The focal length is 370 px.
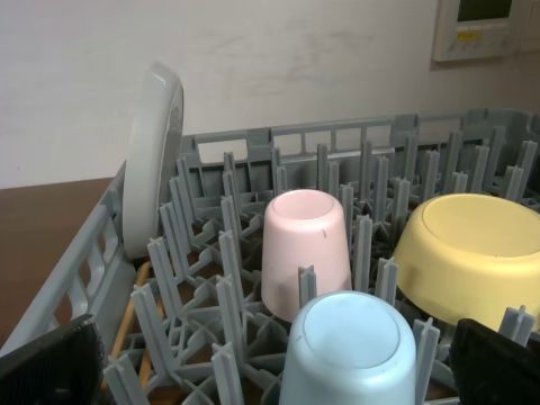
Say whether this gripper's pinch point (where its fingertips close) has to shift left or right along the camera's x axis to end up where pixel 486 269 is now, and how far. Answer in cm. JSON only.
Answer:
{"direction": "right", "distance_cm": 13.5}

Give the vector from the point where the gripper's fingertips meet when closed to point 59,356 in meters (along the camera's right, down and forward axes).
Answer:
(-0.046, -0.002, -0.018)

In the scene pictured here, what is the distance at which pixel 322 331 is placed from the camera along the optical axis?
0.563 ft

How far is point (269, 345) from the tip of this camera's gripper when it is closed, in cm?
20.2

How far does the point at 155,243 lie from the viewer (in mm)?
277

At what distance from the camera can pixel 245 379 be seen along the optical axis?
265mm

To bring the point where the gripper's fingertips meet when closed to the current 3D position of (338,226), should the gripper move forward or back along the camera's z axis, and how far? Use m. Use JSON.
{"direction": "forward", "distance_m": 0.165}

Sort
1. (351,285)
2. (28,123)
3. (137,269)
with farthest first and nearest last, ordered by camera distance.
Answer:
1. (28,123)
2. (137,269)
3. (351,285)

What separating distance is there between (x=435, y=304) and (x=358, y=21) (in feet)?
1.526

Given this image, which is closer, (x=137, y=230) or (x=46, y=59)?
(x=137, y=230)

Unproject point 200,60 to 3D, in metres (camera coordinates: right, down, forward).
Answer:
(-0.105, -0.218, 0.558)

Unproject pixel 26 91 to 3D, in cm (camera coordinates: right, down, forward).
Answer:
(-36.8, -16.8, 55.2)

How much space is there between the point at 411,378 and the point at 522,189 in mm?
351

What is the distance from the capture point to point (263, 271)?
29.4 centimetres

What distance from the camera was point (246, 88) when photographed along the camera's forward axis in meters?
0.585

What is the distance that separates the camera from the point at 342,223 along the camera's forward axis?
0.868ft

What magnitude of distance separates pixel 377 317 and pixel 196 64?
1.630ft

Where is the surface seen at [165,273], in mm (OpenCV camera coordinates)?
(-83, 57, 293)

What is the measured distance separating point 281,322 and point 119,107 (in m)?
0.450

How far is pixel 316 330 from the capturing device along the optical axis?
17.2 centimetres

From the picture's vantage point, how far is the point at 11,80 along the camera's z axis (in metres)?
0.542

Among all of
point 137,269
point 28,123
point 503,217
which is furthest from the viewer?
point 28,123

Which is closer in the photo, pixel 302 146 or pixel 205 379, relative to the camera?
pixel 205 379

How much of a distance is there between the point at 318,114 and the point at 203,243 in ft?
1.069

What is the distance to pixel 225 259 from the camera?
28.6cm

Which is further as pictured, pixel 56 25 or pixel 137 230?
pixel 56 25

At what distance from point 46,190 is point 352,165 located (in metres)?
0.483
